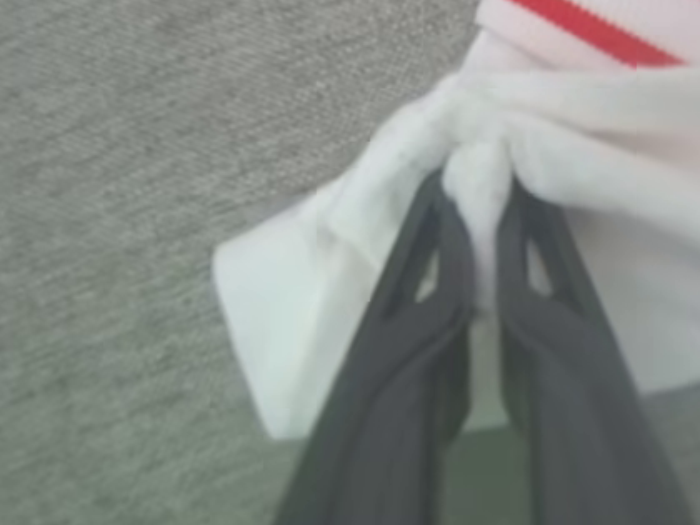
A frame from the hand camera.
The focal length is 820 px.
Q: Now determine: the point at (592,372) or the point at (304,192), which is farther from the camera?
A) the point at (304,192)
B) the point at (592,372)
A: A
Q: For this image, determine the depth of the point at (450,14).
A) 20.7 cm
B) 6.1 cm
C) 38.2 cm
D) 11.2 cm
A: D
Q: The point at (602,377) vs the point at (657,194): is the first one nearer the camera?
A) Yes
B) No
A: A
